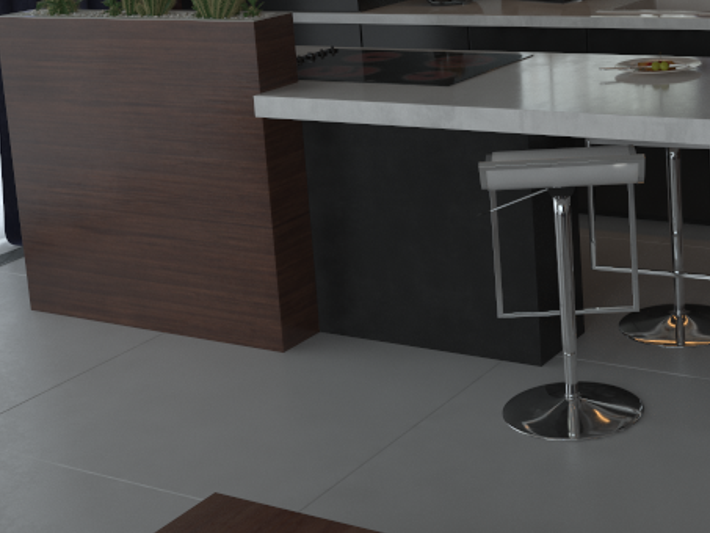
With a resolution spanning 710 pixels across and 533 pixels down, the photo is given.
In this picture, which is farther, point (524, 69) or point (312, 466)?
point (524, 69)

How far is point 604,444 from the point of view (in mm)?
3319

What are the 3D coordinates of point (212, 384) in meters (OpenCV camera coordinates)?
(-0.38, 0.31, 3.91)

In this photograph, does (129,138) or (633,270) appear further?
(129,138)

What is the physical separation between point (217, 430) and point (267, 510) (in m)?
1.20

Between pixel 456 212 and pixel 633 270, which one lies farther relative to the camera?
pixel 456 212

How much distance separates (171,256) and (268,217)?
416 millimetres

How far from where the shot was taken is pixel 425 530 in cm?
302

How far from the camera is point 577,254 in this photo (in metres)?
3.93

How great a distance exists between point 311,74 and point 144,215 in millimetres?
666

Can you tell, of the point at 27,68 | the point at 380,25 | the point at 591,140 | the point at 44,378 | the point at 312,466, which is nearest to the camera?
the point at 312,466

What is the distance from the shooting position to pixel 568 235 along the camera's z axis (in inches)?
132

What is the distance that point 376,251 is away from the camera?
4011 millimetres

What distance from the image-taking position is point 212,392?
3.85 meters

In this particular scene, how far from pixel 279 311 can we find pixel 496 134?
0.85 m

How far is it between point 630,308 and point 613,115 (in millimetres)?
612

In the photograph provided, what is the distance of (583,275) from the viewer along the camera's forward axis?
450 cm

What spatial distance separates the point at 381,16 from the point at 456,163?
1730mm

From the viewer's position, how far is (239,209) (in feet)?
13.2

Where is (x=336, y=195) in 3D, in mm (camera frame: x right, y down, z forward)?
(-54, -207, 4037)

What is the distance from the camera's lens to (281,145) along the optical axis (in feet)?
13.0

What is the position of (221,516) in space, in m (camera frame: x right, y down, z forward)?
(-0.22, 0.41, 2.42)

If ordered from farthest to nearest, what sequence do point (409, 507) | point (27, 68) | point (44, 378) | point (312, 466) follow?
1. point (27, 68)
2. point (44, 378)
3. point (312, 466)
4. point (409, 507)
